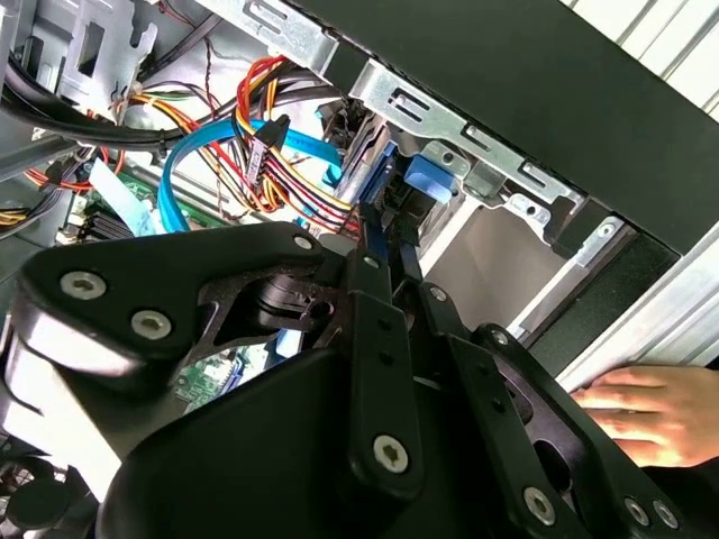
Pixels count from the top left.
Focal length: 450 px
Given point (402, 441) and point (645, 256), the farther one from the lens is point (645, 256).
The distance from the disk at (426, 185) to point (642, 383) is 33.5 centimeters.
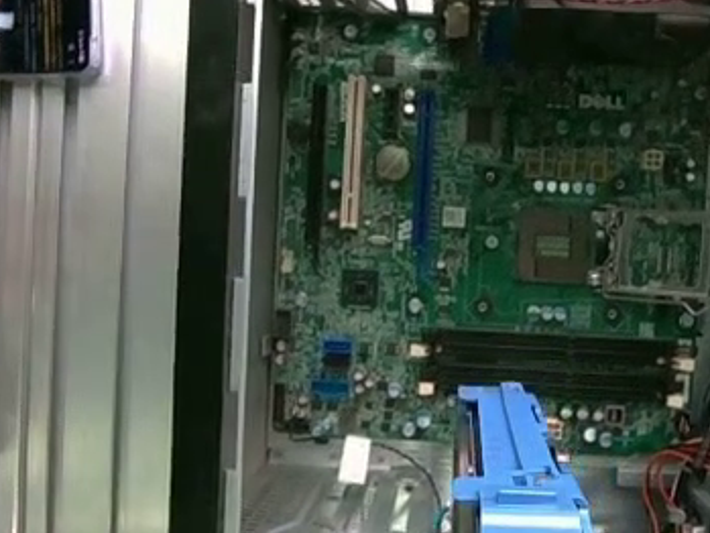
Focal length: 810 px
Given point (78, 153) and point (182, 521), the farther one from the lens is point (78, 153).
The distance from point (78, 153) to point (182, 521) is 26.9 centimeters.
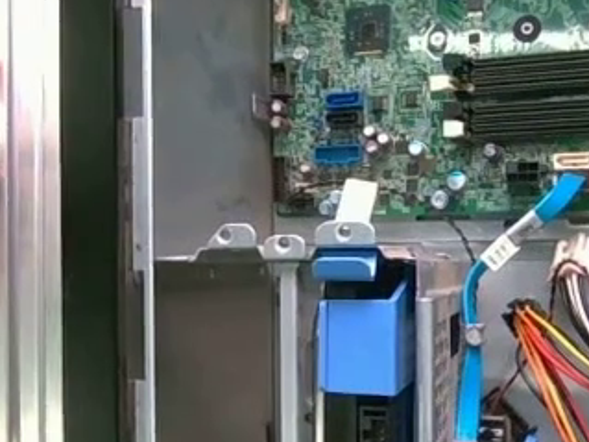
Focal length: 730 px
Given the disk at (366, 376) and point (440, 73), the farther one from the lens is point (440, 73).
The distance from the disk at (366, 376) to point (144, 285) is 7.1 centimeters.
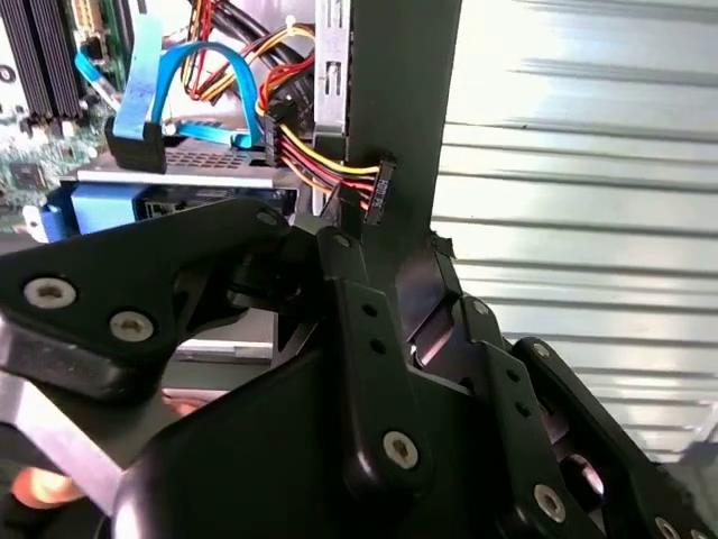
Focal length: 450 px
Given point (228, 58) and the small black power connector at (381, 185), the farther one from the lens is point (228, 58).
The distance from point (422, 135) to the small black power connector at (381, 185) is 2.7 centimeters.
